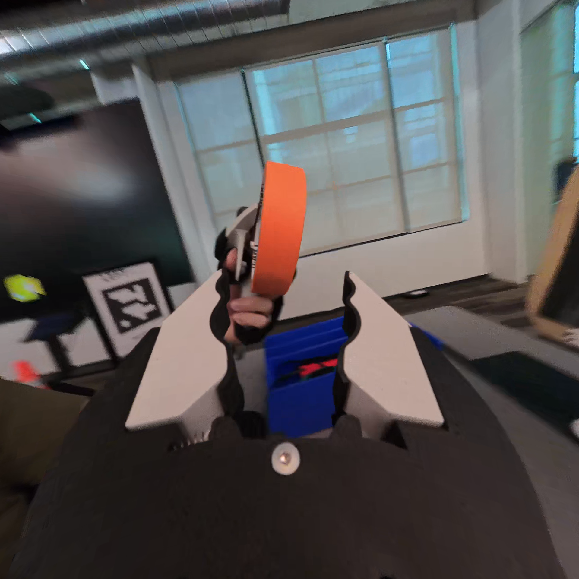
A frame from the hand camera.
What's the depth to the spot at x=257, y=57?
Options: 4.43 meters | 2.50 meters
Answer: 2.50 meters
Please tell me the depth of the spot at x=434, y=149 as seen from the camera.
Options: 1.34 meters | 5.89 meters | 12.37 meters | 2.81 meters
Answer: 2.81 meters
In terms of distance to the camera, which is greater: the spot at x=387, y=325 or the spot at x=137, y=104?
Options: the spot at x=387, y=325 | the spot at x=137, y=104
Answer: the spot at x=137, y=104
